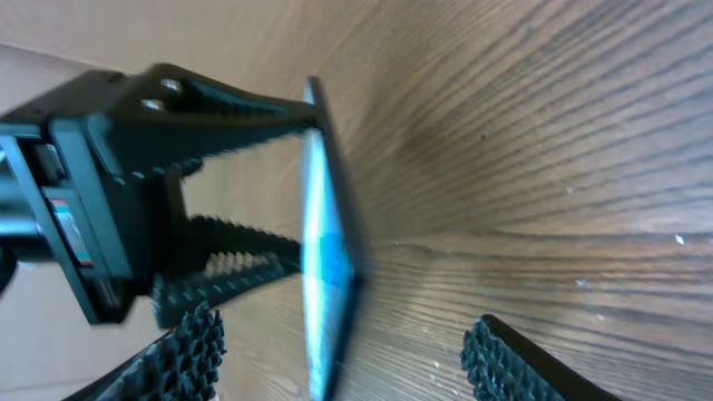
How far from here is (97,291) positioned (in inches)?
5.96

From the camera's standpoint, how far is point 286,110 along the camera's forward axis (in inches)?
5.87

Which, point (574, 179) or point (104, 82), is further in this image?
point (574, 179)

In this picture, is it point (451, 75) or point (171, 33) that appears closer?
point (451, 75)

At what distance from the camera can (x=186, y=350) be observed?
73 millimetres

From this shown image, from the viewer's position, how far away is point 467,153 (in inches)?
8.80

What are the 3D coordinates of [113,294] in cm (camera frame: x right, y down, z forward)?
(-10.4, 4.1, 15.5)

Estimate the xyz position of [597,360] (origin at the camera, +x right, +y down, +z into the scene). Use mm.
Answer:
(105, 70, 154)

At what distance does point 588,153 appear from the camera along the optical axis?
0.162m

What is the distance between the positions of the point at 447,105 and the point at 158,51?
0.657 m

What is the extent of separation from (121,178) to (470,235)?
18.1cm

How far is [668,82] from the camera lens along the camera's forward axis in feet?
0.453

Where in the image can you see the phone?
[323, 245]

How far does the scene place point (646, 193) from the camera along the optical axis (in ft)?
0.468

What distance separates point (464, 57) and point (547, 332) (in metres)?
0.167

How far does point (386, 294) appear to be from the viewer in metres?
0.289

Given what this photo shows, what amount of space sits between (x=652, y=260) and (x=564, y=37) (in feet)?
0.359

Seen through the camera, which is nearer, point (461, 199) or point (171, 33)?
point (461, 199)
